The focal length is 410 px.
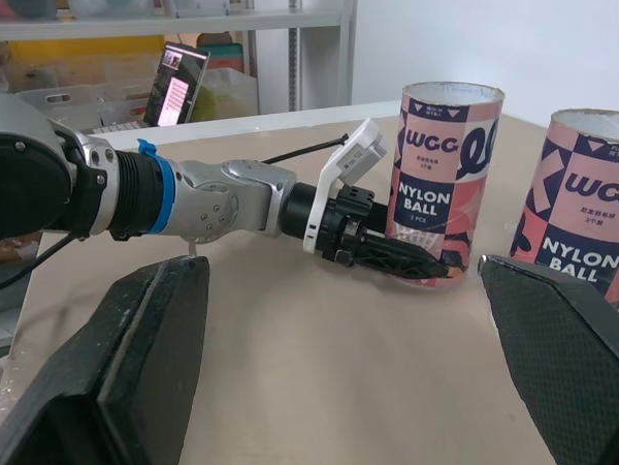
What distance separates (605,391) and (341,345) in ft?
0.70

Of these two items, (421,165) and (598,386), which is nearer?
(598,386)

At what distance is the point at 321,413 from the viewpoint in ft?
0.74

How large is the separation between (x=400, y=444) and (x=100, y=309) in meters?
0.19

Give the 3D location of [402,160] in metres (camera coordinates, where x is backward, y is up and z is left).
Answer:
(-0.288, 0.051, -0.066)

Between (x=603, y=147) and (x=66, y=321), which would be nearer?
(x=603, y=147)

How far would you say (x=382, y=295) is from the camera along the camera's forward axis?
0.31 meters

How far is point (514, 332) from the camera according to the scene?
8.9 centimetres

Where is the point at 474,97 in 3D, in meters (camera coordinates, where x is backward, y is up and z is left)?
(-0.270, 0.090, -0.110)

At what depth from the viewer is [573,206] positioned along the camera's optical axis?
0.22m

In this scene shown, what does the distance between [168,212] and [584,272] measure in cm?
26.1

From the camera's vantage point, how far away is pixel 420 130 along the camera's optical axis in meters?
0.27

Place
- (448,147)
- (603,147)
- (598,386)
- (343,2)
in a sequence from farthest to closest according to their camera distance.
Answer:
(343,2)
(448,147)
(603,147)
(598,386)

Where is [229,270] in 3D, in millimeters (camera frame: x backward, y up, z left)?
(-333, -31, 66)

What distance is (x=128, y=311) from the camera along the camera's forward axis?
6.6cm

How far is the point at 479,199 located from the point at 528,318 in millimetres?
229

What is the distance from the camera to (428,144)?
271 mm

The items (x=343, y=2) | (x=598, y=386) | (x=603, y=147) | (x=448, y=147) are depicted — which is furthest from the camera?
(x=343, y=2)

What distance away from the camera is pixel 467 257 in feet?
1.04

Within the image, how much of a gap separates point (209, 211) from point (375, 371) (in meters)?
0.16

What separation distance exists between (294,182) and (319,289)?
0.09 meters

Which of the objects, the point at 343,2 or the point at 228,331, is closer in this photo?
the point at 228,331

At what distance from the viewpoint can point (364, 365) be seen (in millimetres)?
256
